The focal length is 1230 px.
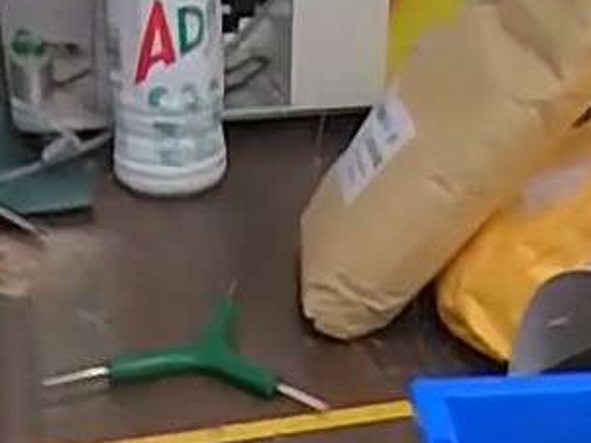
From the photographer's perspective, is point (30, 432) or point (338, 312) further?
point (338, 312)

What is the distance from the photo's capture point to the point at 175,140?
73.9cm

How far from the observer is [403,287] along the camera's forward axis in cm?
58.2

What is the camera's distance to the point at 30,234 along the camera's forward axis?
27.42 inches

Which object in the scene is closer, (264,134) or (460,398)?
(460,398)

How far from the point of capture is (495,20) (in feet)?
1.951

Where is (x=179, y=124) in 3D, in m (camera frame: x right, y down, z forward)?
(-0.069, -0.058, 0.736)

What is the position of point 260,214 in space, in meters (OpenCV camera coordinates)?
(-0.021, -0.004, 0.725)

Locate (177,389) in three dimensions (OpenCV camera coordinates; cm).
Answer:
(-5.2, 7.4, 55.5)

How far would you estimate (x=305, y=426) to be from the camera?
53.8 cm

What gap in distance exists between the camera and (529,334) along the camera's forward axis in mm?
527

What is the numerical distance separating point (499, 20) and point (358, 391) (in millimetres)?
192

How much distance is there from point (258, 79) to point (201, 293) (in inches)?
13.09

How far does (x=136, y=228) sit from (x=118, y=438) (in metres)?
0.222

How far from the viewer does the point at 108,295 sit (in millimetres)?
644

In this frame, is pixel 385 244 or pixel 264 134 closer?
pixel 385 244

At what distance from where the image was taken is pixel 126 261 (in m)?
0.683

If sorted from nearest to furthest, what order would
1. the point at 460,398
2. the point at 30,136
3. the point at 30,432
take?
the point at 460,398 → the point at 30,432 → the point at 30,136

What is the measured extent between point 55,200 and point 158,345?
0.650 feet

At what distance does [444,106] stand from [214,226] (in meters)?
0.189

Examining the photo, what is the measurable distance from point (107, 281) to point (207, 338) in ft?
0.347

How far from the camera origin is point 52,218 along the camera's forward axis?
72.3 centimetres

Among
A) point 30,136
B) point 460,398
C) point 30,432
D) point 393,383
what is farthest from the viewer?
point 30,136
